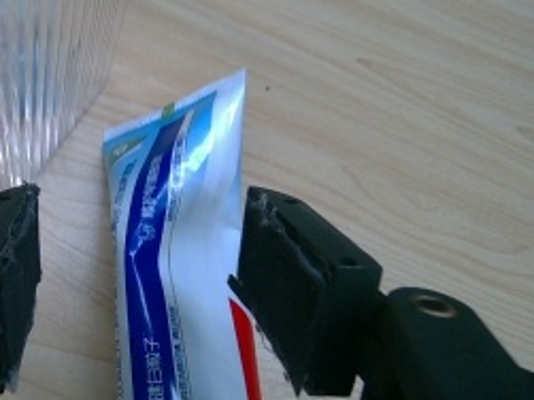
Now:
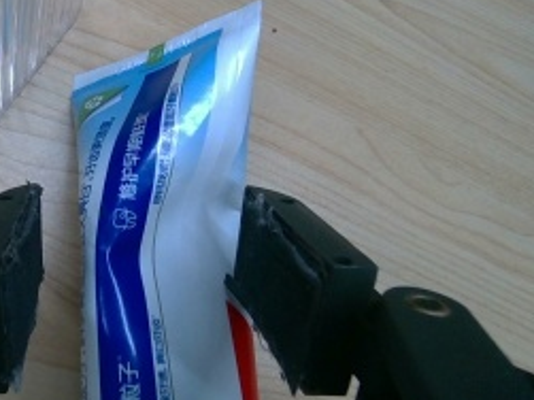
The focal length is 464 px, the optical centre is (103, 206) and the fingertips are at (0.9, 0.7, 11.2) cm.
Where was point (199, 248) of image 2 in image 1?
[206, 257]
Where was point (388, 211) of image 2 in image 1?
[372, 233]
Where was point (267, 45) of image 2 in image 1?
[261, 101]
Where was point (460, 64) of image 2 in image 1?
[431, 110]
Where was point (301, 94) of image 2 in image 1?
[291, 139]
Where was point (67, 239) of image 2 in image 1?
[102, 258]
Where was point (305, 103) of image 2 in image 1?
[295, 146]
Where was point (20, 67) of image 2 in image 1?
[63, 124]
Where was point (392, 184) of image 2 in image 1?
[375, 210]
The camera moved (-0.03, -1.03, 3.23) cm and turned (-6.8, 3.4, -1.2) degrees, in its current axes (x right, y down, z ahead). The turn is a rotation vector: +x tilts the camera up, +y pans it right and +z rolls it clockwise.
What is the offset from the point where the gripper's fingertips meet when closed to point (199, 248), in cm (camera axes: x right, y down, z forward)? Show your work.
In image 1: (206, 257)
Lens distortion: small
With the camera's turn undone = (206, 257) rotated by (6.8, -3.4, 1.2) degrees = (176, 203)
Shift in y = 203 - 248 = -45 px
Pixels from centre = 203 - 206 = -3 px
Depth = (focal length * move down - pixels from centre * move ahead) / shift = (464 * (-1.03) - (-3) * 3.23) / (-45) = (-477.92 - (-9.69)) / (-45) = -468.23 / (-45) = 10.4 cm
Right of the camera = (x - centre x) * depth / focal length = (199 - 103) * 10.4 / 464 = 2.2 cm
Down from the camera = (y - centre y) * depth / focal length = (248 - 206) * 10.4 / 464 = 0.9 cm
From the fingertips = (right, down, depth) - fingertips = (2.2, 0.9, 10.4) - (0.9, 0.7, 11.2) = (1.3, 0.2, -0.8) cm
Between the fingers? yes
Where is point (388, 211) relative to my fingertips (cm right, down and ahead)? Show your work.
In image 1: (372, 233)
Lens distortion: small
With the camera's turn undone = (372, 233) rotated by (6.8, -3.4, 1.2) degrees = (336, 183)
Shift in x = 336 - 388 = -52 px
Pixels from centre = 336 - 103 = 233 px
Depth = (focal length * move right - pixels from centre * move ahead) / shift = (464 * (-0.03) - 233 * 3.23) / (-52) = (-13.92 - 752.59) / (-52) = -766.51 / (-52) = 14.7 cm
Right of the camera = (x - centre x) * depth / focal length = (388 - 103) * 14.7 / 464 = 9.0 cm
Down from the camera = (y - centre y) * depth / focal length = (211 - 206) * 14.7 / 464 = 0.2 cm
From the fingertips = (right, down, depth) - fingertips = (9.0, 0.2, 14.7) - (0.9, 0.7, 11.2) = (8.1, -0.5, 3.5) cm
Between the fingers? no
